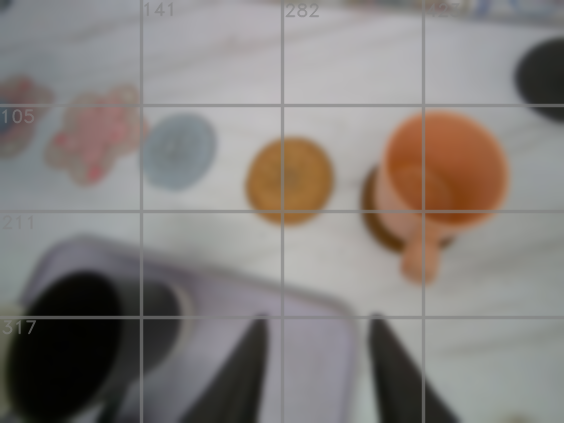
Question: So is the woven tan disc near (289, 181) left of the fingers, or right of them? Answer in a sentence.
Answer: For alignment with the woven tan disc near (289, 181), the direction of travel is left.

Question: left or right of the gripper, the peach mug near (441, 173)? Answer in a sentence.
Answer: Compared with the jaws, the peach mug near (441, 173) is off to the right.

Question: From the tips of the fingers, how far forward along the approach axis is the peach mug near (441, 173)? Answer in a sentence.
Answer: Only counting the approach direction, the peach mug near (441, 173) is forward of the fingertip plane by 174 mm.

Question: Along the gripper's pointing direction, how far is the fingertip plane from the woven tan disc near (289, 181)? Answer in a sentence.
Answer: The remaining forward travel before the fingers are even with the woven tan disc near (289, 181) is 212 mm.

